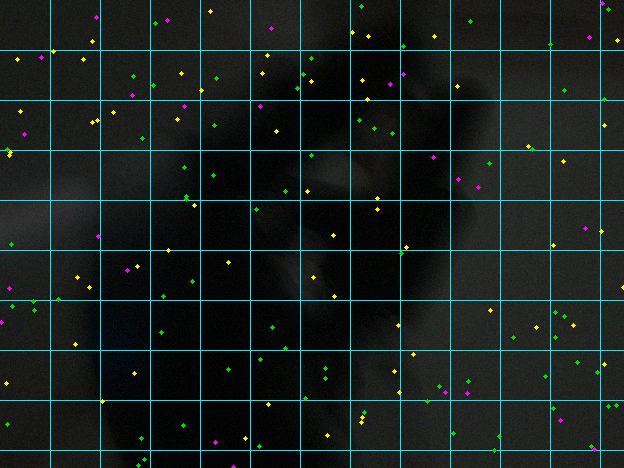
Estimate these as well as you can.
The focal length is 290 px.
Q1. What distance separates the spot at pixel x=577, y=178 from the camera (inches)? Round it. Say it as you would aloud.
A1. eight inches

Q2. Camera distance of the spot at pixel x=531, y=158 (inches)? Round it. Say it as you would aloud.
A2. ten inches

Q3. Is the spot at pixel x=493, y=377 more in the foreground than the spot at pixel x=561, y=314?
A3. no

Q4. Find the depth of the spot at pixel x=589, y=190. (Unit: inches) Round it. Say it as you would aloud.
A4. seven inches

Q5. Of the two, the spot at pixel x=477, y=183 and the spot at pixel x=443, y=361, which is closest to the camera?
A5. the spot at pixel x=477, y=183

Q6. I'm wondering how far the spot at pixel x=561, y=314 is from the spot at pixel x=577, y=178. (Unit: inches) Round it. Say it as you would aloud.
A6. four inches

